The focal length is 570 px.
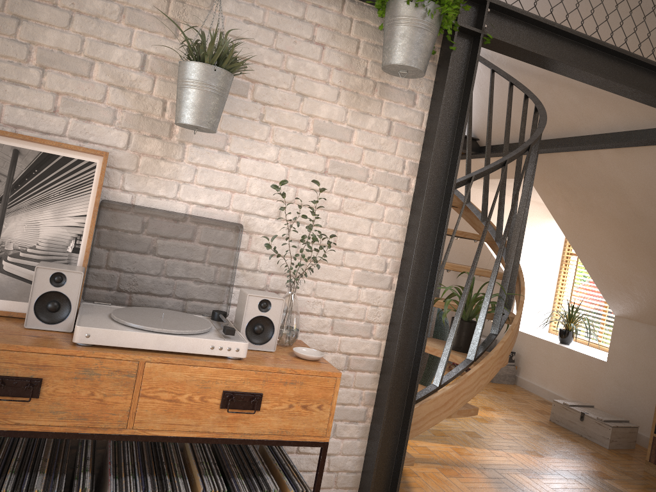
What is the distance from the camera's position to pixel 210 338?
176cm

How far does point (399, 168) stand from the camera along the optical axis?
2.41 metres

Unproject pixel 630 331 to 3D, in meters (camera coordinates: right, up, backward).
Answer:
(2.90, -1.05, -5.45)

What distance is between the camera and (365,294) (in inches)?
93.9

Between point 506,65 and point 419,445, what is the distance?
2.91 m

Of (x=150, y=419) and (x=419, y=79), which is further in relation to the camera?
(x=419, y=79)

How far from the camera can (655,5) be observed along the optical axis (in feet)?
9.35

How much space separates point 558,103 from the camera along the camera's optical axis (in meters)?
4.20

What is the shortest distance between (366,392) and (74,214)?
1.36m

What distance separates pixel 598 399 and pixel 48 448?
534cm

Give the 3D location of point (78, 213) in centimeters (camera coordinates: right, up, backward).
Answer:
(-84, 3, -190)

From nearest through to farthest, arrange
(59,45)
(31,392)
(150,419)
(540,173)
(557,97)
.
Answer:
(31,392)
(150,419)
(59,45)
(557,97)
(540,173)

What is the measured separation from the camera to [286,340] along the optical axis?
2.07 metres

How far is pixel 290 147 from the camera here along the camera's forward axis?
2232 millimetres

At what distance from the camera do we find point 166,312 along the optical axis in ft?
6.44

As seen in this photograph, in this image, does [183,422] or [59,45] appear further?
[59,45]

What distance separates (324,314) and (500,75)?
2989 millimetres

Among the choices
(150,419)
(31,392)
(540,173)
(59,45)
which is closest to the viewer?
(31,392)

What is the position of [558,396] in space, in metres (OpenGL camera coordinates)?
(2.47, -1.87, -6.08)

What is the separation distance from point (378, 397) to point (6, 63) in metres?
1.87

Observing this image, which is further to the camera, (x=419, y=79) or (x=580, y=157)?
(x=580, y=157)

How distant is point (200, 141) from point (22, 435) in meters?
1.10

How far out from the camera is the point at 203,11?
2081mm
